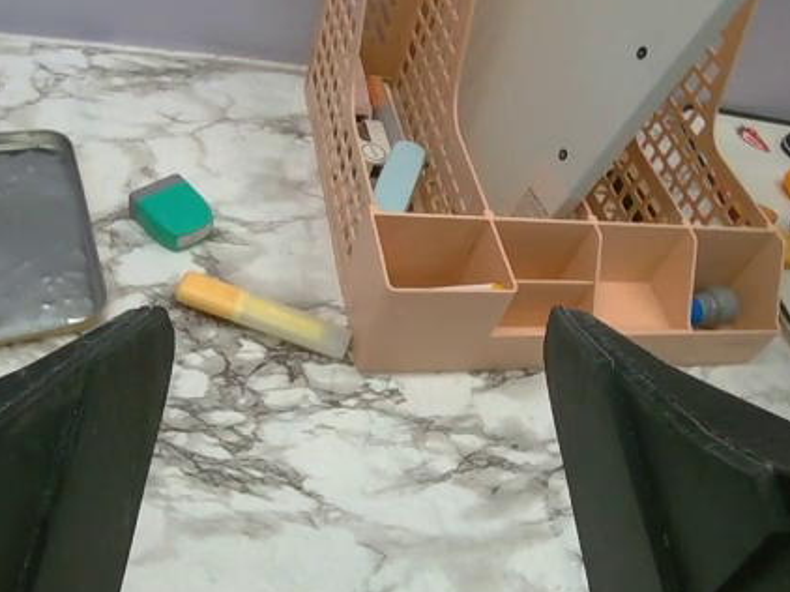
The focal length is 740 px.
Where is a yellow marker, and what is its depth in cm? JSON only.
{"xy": [199, 291], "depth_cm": 47.9}
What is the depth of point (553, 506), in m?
0.453
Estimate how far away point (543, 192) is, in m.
0.526
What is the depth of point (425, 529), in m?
0.424
